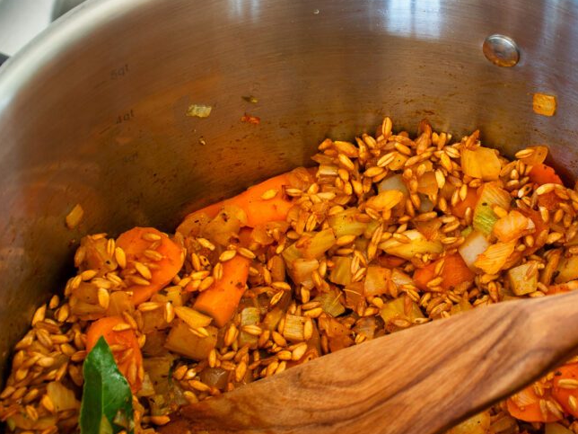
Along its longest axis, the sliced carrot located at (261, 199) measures 47 millimeters.
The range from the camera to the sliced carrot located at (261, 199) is 613 millimeters.
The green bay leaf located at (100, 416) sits 540 millimeters from the camera.
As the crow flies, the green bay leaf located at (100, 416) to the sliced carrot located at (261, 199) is 117 millimeters.
